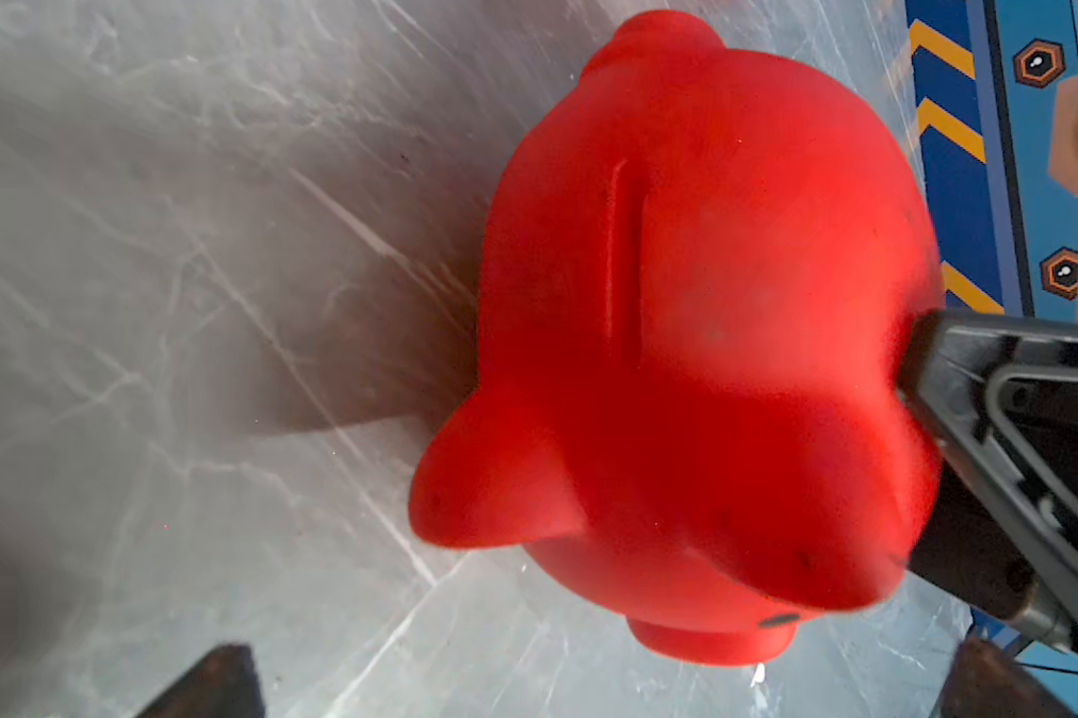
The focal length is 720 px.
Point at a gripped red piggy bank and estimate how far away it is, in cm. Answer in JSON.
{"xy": [683, 437], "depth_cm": 11.9}
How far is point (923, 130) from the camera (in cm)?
76.5
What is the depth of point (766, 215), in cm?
12.2
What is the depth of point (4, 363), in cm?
10.0
